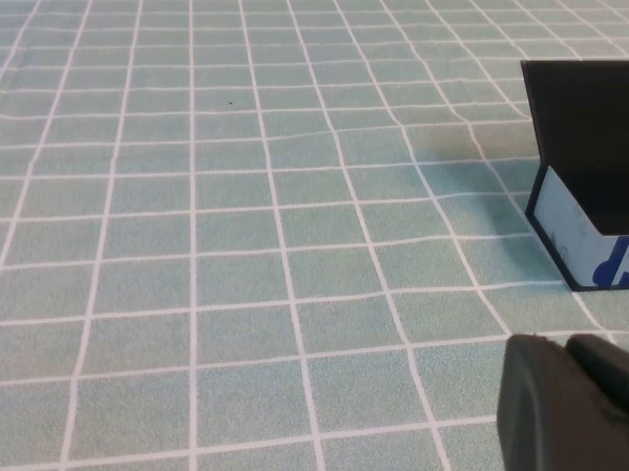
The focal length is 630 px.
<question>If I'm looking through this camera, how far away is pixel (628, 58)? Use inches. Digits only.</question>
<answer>22.0</answer>
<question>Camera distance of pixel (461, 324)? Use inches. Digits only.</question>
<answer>11.9</answer>
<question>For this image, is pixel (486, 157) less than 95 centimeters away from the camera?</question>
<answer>yes</answer>
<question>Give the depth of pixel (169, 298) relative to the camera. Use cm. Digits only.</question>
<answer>31.0</answer>
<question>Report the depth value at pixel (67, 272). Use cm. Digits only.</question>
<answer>32.2</answer>
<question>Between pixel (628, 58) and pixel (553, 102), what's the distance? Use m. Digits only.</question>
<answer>0.257</answer>
